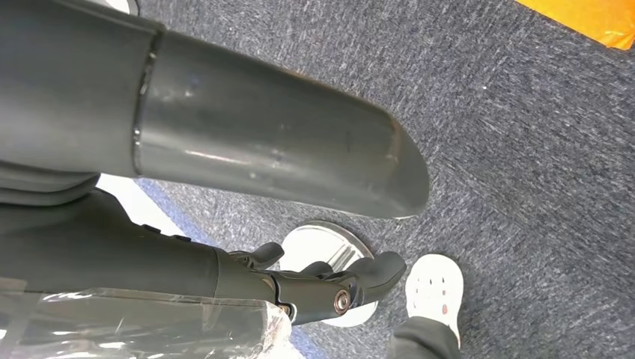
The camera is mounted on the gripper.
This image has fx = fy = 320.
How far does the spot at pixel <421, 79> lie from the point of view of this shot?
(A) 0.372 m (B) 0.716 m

(B)

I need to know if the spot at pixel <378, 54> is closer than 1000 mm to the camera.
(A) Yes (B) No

(A)

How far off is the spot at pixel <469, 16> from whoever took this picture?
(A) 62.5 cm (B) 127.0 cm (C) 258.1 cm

(A)

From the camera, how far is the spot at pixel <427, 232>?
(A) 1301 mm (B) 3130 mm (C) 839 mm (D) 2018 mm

(C)

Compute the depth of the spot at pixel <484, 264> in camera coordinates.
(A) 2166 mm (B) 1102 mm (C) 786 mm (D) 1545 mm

(C)

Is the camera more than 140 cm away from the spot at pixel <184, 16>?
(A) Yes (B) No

(B)

